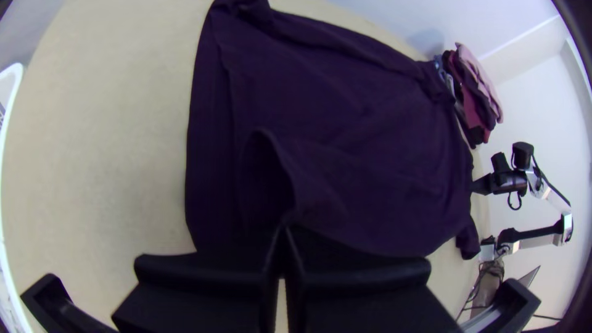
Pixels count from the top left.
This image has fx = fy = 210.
Q1. Find how much deeper the surface at x=341, y=36 is than the surface at x=204, y=181 in this image.
A1. Roughly 11.1 cm.

Q2. Between the surface at x=341, y=34 and the t-shirt at x=345, y=124, which is at greater depth?
A2. The surface at x=341, y=34 is the farther one.

Q3. How far back from the lens is the surface at x=171, y=242?
A3. It's about 13.1 cm away.

Q4. Estimate the distance between the camera and the surface at x=434, y=60.
A4. Looks like 52.3 cm.

Q5. The surface at x=389, y=15 and the surface at x=237, y=56: which of them is farther from the lens?
A5. the surface at x=389, y=15

Q6. Checking: how far is the t-shirt at x=345, y=124 from the surface at x=341, y=36?
A6. Roughly 15.3 cm in a straight line.

